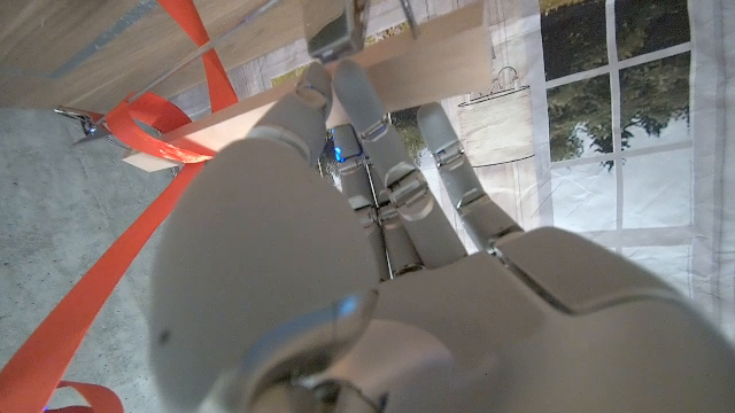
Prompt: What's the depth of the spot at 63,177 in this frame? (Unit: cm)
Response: 65.1 centimeters

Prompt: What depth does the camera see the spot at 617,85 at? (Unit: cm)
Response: 38.8 centimeters

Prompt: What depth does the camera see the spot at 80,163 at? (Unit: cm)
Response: 68.0 centimeters

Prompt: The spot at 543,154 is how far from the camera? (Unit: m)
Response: 0.441 meters

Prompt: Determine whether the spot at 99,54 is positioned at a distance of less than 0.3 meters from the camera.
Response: no

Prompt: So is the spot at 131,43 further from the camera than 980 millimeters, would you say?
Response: no

